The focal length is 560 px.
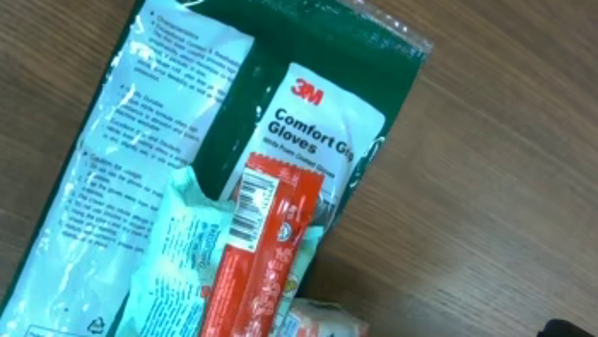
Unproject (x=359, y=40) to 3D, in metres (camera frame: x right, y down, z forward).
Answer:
(0.029, -0.062, 0.273)

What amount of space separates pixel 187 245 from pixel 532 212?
215 millimetres

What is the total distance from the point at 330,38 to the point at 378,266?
0.127 meters

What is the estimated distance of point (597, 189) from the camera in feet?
1.172

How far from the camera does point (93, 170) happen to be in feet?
0.768

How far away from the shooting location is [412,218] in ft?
1.030

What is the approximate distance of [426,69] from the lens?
0.996ft

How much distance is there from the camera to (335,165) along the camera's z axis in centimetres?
27.5

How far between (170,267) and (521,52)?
0.228m

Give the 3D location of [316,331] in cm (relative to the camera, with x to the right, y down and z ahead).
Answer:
(0.7, 7.3, 25.4)

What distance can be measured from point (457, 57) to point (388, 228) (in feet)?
0.328

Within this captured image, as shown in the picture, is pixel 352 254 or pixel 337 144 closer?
pixel 337 144

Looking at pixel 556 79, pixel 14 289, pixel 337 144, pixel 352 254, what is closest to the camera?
pixel 14 289

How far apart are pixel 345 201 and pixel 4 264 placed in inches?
6.66

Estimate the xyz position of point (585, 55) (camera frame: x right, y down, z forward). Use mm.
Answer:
(166, -66, 340)

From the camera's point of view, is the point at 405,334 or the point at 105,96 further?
the point at 405,334

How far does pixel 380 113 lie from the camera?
28.2cm

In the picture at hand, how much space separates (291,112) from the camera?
0.261 meters

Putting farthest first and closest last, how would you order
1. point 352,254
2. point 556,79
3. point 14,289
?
point 556,79 > point 352,254 > point 14,289

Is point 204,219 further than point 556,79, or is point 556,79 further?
point 556,79

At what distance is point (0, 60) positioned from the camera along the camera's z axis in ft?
0.753

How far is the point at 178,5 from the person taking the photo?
239mm

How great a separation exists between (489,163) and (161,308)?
20.0 cm
